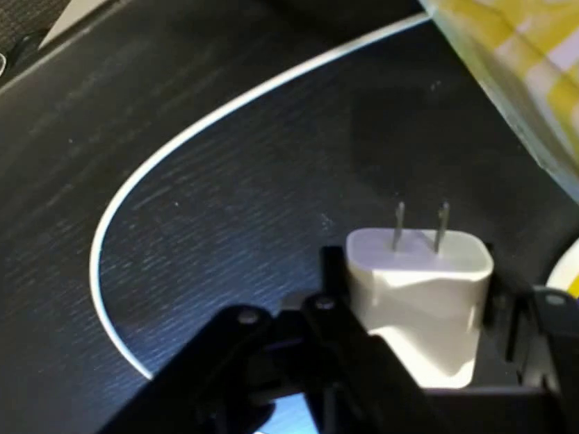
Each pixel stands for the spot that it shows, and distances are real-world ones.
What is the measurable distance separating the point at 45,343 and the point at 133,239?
0.080 m

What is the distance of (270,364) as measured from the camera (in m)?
0.115

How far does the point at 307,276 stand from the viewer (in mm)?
255

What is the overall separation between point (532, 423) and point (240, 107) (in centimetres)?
14.8

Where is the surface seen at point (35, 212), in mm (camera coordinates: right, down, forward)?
(-102, -2, 213)

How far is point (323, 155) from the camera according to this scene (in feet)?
0.702

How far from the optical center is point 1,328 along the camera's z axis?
248mm

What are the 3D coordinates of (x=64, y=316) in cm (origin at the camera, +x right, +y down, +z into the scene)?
(-10.7, 4.8, 24.9)

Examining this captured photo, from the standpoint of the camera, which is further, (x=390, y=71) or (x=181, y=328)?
(x=181, y=328)

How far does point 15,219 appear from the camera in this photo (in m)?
0.214

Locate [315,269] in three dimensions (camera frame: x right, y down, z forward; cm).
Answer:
(1.3, 2.6, 25.3)

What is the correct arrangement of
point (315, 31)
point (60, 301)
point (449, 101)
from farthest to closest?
point (60, 301) > point (449, 101) > point (315, 31)

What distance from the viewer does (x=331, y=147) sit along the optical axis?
8.36 inches

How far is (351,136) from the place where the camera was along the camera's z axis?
0.210m

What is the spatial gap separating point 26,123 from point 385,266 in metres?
0.138

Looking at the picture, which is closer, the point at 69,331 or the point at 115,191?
the point at 115,191

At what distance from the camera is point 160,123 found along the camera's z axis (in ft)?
0.645

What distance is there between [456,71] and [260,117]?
0.079 metres

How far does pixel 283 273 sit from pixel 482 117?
0.382ft

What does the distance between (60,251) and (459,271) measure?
16.8 cm

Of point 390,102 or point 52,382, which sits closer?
point 390,102

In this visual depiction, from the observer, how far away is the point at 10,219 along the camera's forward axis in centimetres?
21.3

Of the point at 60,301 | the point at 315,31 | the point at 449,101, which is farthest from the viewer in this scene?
the point at 60,301
